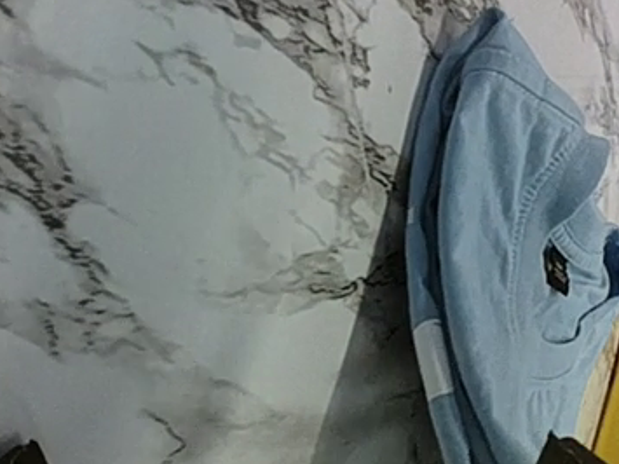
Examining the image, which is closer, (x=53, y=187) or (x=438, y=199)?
(x=53, y=187)

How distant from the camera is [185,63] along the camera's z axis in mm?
111

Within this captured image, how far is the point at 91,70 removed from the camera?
3.79 inches

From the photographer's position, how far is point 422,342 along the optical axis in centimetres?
17.0

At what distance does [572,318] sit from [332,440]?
0.178 metres

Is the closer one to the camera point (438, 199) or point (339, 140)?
point (339, 140)

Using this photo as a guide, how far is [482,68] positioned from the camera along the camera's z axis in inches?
6.80

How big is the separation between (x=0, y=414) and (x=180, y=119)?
6.6 cm

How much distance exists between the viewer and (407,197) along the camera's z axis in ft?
0.593

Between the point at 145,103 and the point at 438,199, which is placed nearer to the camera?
the point at 145,103

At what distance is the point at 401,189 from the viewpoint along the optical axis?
0.581 feet

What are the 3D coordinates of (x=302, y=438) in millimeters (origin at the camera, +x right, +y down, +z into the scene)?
(-2, 59, 160)

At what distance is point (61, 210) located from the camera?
9.7cm

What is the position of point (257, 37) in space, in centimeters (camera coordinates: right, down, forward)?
(-1.1, -4.3, 12.4)

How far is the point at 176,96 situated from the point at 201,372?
0.198ft

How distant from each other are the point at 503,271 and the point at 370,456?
77 mm

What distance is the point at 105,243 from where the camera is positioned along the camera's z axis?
0.344 ft

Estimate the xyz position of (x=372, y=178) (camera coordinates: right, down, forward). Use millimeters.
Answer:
(18, -15, 164)

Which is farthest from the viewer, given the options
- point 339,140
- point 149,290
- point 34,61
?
point 339,140

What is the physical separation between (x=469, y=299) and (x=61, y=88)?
0.127 m

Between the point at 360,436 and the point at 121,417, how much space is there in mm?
93

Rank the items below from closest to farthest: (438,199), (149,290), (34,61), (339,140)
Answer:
(34,61), (149,290), (339,140), (438,199)

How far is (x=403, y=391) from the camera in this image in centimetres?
20.0
